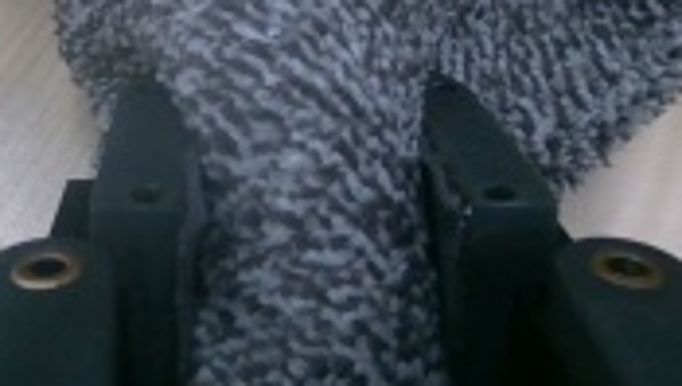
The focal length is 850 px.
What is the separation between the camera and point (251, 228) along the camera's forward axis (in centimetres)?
7.2

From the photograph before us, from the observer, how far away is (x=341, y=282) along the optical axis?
2.78 inches

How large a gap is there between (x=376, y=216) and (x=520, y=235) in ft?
0.038

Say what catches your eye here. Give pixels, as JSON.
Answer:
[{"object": "grey speckled cloth", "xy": [376, 5]}]

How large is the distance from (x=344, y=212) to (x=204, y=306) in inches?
0.55

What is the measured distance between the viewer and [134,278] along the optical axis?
66 mm

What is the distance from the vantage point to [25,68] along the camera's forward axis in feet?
0.410

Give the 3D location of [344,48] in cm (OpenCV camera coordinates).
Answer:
(0.0, -1.3, 7.8)

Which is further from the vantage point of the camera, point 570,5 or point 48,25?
point 48,25

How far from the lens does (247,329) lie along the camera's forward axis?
0.069 m

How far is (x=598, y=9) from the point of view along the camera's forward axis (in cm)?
10.4

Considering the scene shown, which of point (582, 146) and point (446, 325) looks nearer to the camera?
point (446, 325)

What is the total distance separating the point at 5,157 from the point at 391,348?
0.074 metres

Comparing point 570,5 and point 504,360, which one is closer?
point 504,360

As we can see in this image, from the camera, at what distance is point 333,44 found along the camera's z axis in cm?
7.7

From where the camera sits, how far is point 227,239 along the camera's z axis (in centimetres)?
7.2

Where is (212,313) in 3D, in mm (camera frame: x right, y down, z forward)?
(-11, 10, 70)

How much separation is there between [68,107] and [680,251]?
10.4 cm
